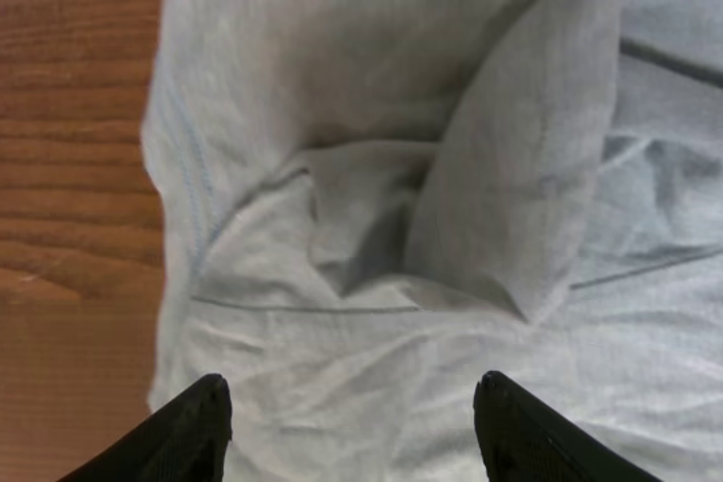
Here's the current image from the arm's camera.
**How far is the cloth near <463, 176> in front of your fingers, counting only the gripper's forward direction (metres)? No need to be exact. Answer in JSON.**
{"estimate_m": 0.08}

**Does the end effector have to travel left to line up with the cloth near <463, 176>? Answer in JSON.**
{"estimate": false}

